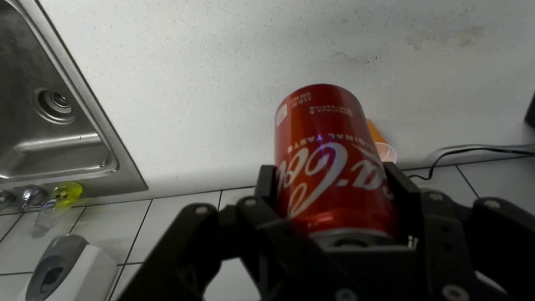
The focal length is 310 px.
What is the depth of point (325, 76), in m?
0.63
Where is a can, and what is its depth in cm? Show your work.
Position in the image: (324, 125)
Edge pixels: (276, 180), (380, 157)
Apparent size = √((380 − 276)² + (180 − 157)²) = 107 px
Physical size ≈ 5.1 cm
Distance from the camera = focal length × physical size ÷ apparent size = 310 × 5.1 ÷ 107 = 14.8 cm
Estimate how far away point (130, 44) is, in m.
0.59
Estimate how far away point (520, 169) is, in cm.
74.6
